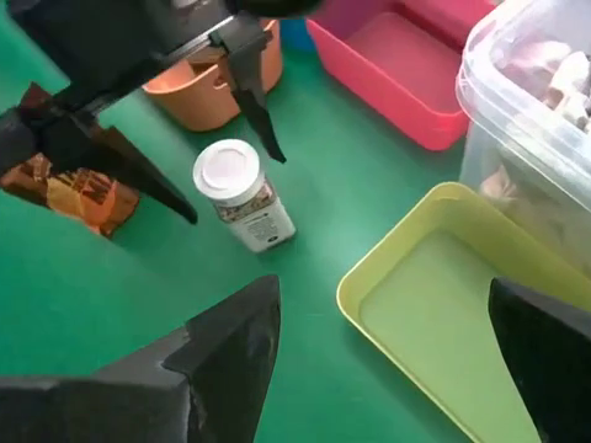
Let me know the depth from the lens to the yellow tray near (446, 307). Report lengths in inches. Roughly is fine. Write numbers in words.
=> Thirteen inches.
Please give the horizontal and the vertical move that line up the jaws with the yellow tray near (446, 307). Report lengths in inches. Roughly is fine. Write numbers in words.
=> Three inches to the right, five inches down.
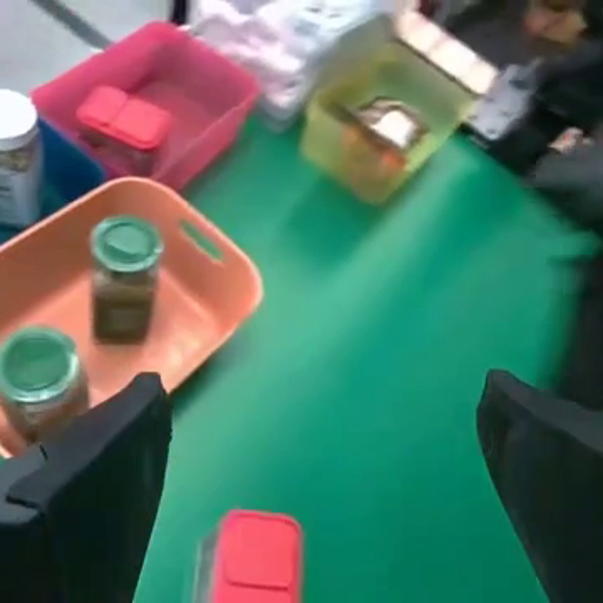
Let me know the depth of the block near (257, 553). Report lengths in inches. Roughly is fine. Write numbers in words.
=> Twelve inches.
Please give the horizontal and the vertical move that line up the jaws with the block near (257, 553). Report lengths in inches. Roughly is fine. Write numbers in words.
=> One inch to the left, seven inches down.
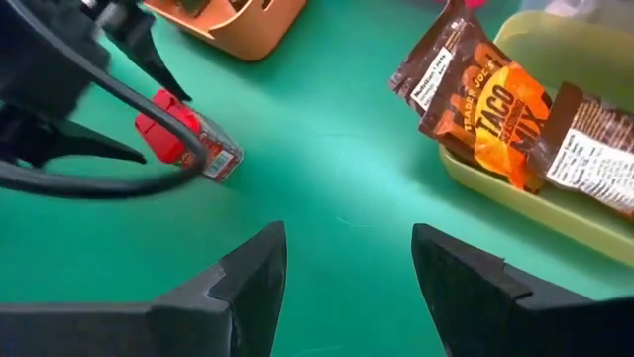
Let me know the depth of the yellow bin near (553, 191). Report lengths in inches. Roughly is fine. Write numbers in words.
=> Ten inches.
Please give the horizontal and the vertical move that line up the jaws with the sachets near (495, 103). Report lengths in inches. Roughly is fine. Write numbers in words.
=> Four inches to the right, one inch up.
